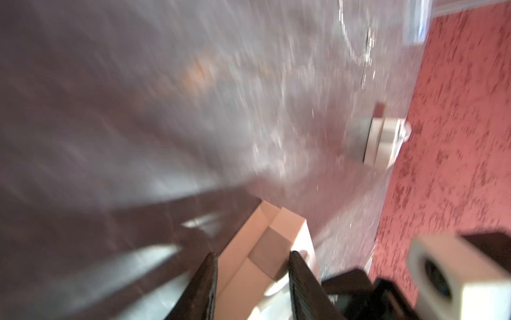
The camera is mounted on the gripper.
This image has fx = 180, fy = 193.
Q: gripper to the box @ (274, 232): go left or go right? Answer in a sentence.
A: To center on the box @ (274, 232), the arm must translate right.
